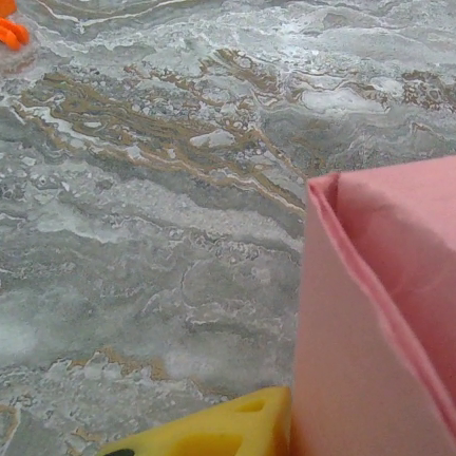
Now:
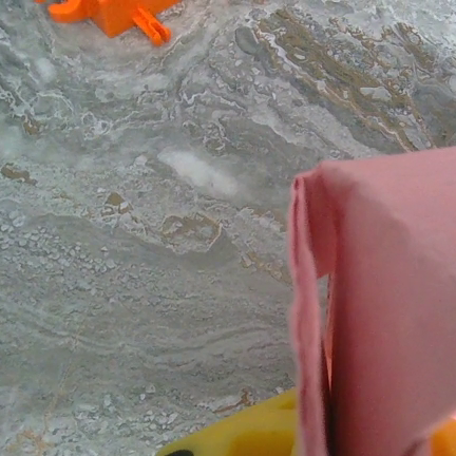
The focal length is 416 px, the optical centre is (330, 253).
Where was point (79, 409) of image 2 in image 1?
out of view
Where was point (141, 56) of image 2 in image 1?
out of view
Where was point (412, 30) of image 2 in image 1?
[238, 53]
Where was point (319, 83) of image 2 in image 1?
[130, 151]
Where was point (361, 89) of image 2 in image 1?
[191, 140]
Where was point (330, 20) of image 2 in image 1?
[126, 69]
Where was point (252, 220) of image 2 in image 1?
[72, 376]
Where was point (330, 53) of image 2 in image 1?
[137, 108]
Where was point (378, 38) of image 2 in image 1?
[197, 74]
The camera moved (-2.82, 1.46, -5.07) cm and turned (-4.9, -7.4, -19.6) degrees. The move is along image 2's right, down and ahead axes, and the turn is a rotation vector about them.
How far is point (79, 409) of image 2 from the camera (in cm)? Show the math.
Match in image 1: out of view, so can't triangulate
Estimated depth ≈ 13.7 cm
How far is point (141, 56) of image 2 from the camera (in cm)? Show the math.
Match in image 1: out of view, so can't triangulate
Estimated depth ≈ 17.5 cm
